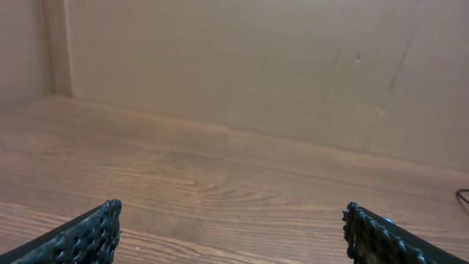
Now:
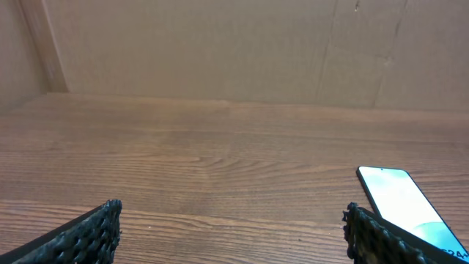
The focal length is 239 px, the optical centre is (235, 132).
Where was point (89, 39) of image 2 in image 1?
[104, 51]
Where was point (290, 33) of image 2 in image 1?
[295, 73]
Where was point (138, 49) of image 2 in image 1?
[149, 67]
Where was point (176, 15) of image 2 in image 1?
[191, 41]
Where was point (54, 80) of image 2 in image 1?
[61, 84]
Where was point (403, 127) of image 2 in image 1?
[392, 175]
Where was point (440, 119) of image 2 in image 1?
[426, 172]
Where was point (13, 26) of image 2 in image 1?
[33, 29]
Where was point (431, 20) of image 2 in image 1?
[424, 80]
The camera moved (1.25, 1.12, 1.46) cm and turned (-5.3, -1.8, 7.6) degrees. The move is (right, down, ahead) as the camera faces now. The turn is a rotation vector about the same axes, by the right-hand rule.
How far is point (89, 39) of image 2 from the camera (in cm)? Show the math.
Match in image 1: (104, 51)
Lens distortion: small
Corrected for the turn = (104, 51) rotated by (5.3, 1.8, -7.6) degrees = (98, 45)
Shift in x = 98 - 89 = 9 px, too small to triangulate
Estimated depth ~ 57.9 cm
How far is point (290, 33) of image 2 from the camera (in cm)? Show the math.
Match in image 1: (295, 73)
Lens distortion: small
Corrected for the turn = (295, 73) rotated by (5.3, 1.8, -7.6) degrees = (295, 40)
Shift in y = 40 - 33 = 7 px, too small to triangulate
Estimated depth ~ 54.1 cm
